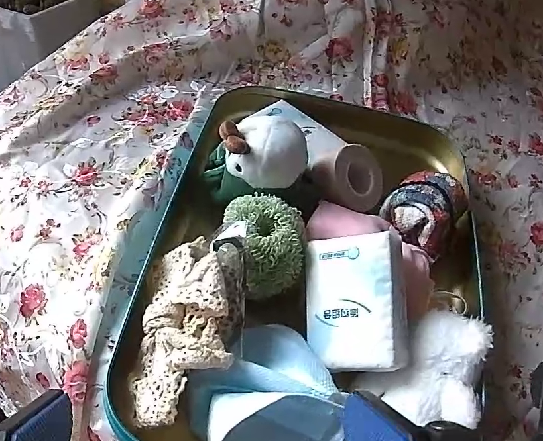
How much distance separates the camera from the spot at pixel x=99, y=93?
about 41.2 centimetres
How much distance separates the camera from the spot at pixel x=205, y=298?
about 23.3 centimetres
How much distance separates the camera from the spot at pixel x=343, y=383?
about 25.9 centimetres
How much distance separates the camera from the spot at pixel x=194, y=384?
about 23.7 centimetres
